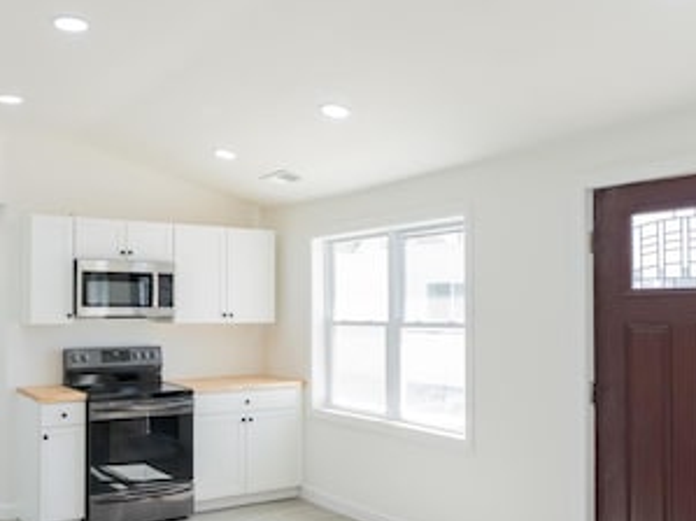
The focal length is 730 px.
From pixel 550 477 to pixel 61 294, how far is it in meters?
3.17

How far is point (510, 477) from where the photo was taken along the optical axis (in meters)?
4.06

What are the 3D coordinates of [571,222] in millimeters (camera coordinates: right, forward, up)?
(1096, 3840, 186)

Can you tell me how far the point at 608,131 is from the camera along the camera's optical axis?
369 centimetres

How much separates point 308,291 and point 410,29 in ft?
9.46

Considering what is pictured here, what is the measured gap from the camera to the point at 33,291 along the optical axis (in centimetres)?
457

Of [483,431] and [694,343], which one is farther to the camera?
[483,431]

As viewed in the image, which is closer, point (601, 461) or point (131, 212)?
point (601, 461)

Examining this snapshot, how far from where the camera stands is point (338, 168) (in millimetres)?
4734

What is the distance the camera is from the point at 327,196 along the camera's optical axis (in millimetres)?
5379

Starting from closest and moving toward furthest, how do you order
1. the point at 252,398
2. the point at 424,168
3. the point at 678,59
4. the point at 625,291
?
the point at 678,59
the point at 625,291
the point at 424,168
the point at 252,398

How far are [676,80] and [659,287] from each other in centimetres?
95

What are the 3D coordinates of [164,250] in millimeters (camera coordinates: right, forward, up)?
(-1342, 5179, 74)

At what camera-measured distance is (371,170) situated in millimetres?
4684

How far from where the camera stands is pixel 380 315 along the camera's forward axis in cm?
517

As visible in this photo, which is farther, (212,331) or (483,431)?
(212,331)

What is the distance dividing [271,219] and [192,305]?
1.11 m

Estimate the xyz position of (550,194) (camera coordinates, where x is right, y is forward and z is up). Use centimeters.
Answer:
(102, 395, 34)

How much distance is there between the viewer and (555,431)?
3.86 m

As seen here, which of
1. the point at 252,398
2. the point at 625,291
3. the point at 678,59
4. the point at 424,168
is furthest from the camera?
the point at 252,398

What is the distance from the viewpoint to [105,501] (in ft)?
14.8

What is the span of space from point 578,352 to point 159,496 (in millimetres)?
2816

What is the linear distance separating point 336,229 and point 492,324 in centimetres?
155
